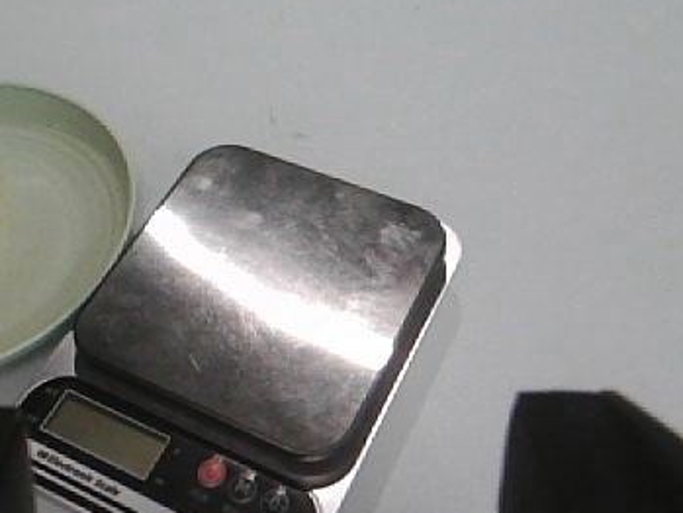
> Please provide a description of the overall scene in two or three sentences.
An electronic scale with a shiny metal platform rests at an angle on a plain, pale surface, with its display and buttons towards the bottom of the view. Part of a round, shallow dish is visible to its left. Dark, blurred shapes, probably the gripper's fingers, appear at the lower left and lower right edges.
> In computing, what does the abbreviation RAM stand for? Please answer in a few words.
Random access memory
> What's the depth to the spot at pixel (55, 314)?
around 45.2 centimeters
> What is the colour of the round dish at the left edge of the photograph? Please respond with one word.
Green
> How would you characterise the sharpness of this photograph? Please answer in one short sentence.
The image is somewhat soft and grainy, with limited fine detail.
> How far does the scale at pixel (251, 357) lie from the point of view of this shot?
around 41.4 centimeters
